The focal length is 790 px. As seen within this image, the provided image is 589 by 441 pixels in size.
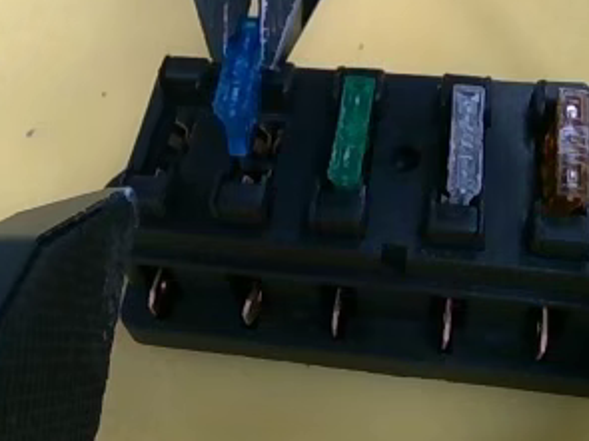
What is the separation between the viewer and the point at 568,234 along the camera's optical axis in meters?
0.11

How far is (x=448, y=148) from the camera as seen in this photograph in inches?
4.65

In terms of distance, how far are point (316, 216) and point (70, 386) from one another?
0.05 metres

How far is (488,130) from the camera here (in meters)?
0.12

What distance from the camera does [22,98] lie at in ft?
0.57

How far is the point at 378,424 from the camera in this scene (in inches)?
5.17

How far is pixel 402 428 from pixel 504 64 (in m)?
0.08

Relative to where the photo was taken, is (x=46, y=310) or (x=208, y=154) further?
(x=208, y=154)

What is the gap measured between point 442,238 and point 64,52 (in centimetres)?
10.8

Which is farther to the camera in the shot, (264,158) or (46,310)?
(264,158)

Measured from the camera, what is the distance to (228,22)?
119mm

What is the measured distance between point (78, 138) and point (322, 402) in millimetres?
76

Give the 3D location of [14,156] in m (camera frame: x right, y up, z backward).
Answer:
(-0.059, 0.013, -0.167)

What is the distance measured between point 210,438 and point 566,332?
0.06m

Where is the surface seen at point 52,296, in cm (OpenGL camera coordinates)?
(-2.3, -0.7, -7.6)

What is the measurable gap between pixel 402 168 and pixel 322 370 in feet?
0.13

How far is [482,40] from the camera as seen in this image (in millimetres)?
169

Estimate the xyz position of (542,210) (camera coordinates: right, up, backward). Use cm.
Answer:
(3.6, 0.1, -11.3)

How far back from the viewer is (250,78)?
0.12 meters

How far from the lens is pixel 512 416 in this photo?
129mm
